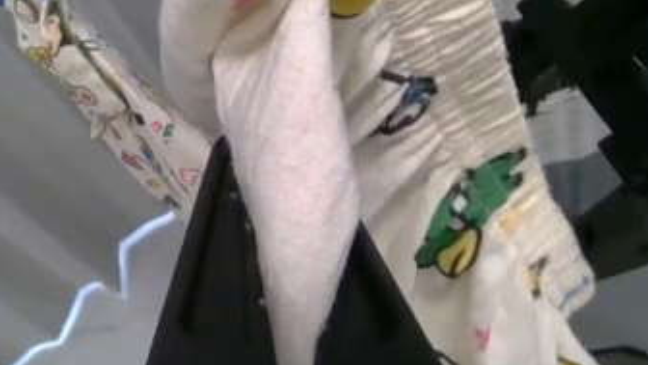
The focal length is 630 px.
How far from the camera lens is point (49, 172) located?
1292 mm

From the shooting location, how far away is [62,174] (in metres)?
1.323

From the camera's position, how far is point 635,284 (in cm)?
117.4

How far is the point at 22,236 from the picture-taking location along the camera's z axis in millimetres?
1294

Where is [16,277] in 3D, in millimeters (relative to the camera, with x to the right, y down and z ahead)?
(-692, 217, 1325)

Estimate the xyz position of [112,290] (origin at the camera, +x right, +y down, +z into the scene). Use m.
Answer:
(-0.528, 0.273, 1.513)

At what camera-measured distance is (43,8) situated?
1.729 ft

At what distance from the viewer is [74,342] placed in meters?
1.463

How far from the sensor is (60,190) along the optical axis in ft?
4.359

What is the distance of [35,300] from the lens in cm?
139.3

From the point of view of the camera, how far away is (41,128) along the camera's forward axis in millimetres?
1238

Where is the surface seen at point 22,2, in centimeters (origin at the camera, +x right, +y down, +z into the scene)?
(-27.7, -16.6, 53.4)
